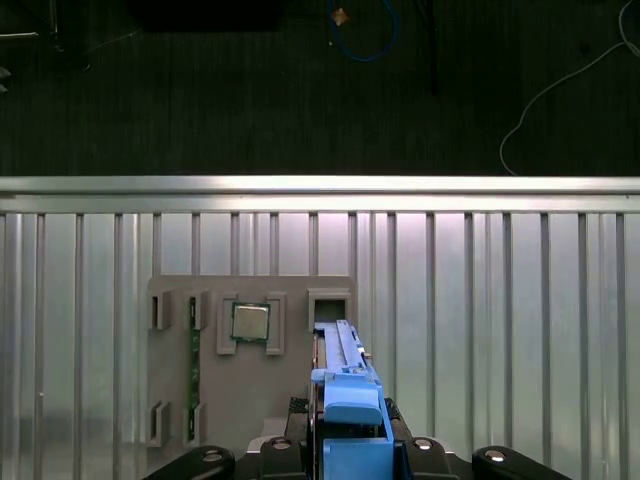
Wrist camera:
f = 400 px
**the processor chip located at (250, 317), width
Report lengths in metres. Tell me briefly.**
In reality, the processor chip located at (250, 317) is 0.034 m wide.

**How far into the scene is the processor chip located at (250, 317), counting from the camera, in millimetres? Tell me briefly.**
In this image, the depth of the processor chip located at (250, 317) is roughly 378 mm.

